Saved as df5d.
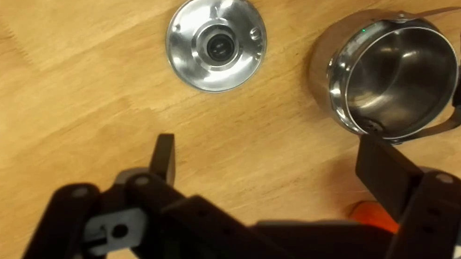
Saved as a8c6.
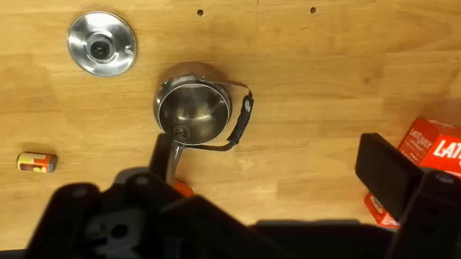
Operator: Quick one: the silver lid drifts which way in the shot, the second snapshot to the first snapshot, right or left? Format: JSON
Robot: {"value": "right"}
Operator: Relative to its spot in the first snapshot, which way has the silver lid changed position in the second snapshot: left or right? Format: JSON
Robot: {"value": "left"}
